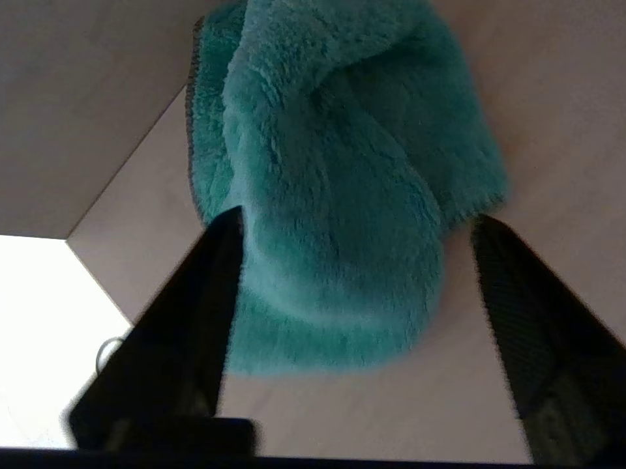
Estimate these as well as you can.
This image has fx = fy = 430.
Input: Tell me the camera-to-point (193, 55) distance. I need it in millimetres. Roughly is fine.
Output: 199
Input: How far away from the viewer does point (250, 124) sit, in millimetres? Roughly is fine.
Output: 137
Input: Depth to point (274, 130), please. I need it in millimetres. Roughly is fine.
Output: 137
